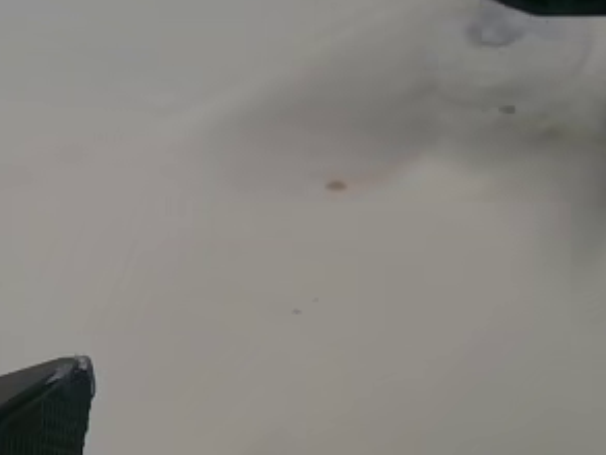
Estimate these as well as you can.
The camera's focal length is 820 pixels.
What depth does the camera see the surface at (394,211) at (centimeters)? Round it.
The depth is 30 centimeters.
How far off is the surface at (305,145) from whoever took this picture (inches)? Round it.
The surface at (305,145) sits about 13 inches away.
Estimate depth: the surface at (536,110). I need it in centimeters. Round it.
It's roughly 36 centimeters from the lens.
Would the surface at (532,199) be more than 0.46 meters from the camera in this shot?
No
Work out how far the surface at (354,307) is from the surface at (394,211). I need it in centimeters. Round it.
About 6 centimeters apart.
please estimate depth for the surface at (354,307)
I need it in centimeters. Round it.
Looks like 25 centimeters.
